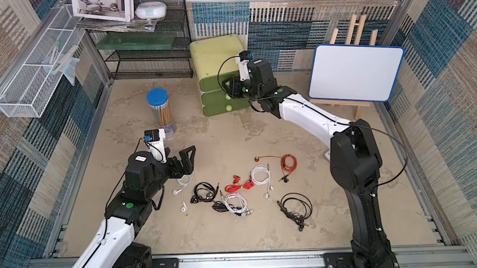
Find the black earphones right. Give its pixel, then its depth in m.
(297, 206), 0.865 m
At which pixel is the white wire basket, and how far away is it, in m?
(28, 90), 0.723 m
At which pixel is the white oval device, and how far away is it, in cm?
(149, 10), 87.9 cm
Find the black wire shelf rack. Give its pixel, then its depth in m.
(162, 53), 1.180 m
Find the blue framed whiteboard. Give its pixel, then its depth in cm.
(369, 73), 97.6 cm
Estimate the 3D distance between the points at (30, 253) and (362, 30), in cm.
121.6
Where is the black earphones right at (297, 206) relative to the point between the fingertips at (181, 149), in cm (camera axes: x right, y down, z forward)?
36.0, 18.9, 4.1
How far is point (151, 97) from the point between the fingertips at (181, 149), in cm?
20.8
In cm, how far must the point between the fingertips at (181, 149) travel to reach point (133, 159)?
21.4
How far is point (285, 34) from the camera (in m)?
1.12
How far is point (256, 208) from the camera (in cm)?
86.5
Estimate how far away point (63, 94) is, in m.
0.95
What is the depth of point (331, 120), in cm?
60.1
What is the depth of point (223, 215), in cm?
85.4
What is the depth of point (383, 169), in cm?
94.2
